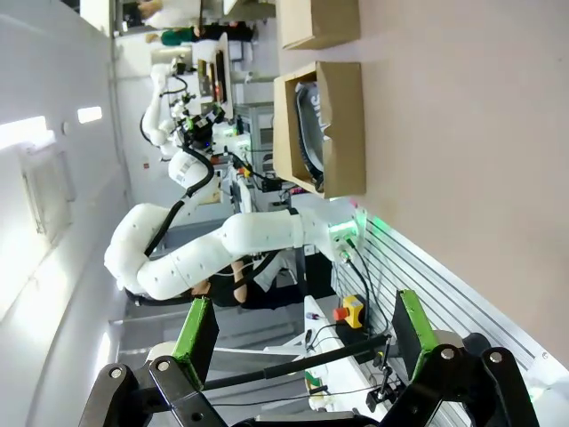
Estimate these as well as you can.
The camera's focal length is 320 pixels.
Depth to pixel (134, 190), please. [m]

5.66 m or so.

From this vantage point, how far off is pixel (349, 155) (m)?

The camera is 0.56 m from pixel (349, 155).

What is the distance between pixel (44, 238) and pixel (241, 110), measured point to point (m)?

Roughly 2.01 m.

I need to know if pixel (250, 201) is closer than 4.1 m to the camera.

Yes

I'm checking: pixel (29, 50) further than 4 m from the camera?

No

From this vantage point, how far off is pixel (44, 238) (m)?

2.21 m, roughly.

Relative to the camera, is pixel (209, 249) nearer than pixel (241, 110)?

Yes

